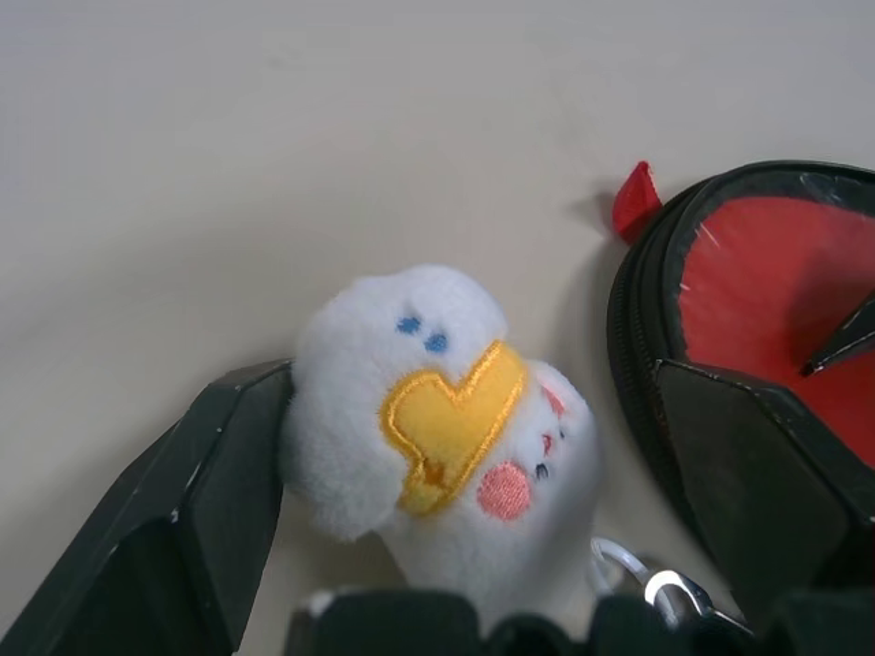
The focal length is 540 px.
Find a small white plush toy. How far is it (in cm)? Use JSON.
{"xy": [435, 440], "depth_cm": 9.1}
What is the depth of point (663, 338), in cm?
13.5
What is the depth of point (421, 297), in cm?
10.3
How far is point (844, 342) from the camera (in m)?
0.14
